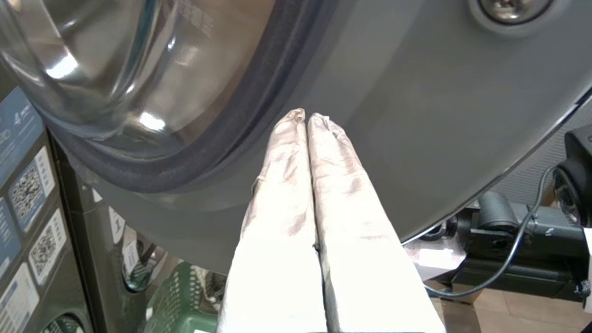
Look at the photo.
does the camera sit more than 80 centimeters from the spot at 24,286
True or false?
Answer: False.
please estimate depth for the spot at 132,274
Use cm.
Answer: 112.3
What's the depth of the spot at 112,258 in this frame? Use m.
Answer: 0.970
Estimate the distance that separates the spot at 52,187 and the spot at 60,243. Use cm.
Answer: 12.1
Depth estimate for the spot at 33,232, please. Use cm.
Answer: 64.7
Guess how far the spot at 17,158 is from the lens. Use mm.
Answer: 580
